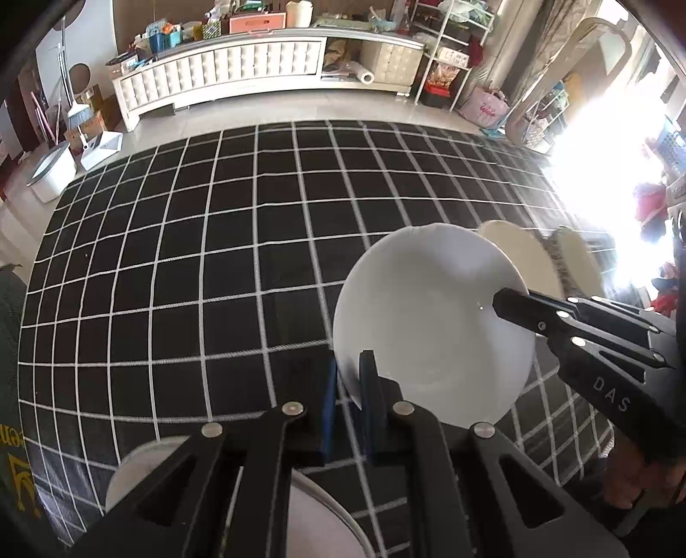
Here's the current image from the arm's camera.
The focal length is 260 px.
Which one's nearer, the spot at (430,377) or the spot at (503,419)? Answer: the spot at (430,377)
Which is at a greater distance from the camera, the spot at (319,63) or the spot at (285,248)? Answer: the spot at (319,63)
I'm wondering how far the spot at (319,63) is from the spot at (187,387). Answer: roughly 1558 mm
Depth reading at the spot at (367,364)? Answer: roughly 105 mm
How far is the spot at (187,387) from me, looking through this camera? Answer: roughly 164 mm
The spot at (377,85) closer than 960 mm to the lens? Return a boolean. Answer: false
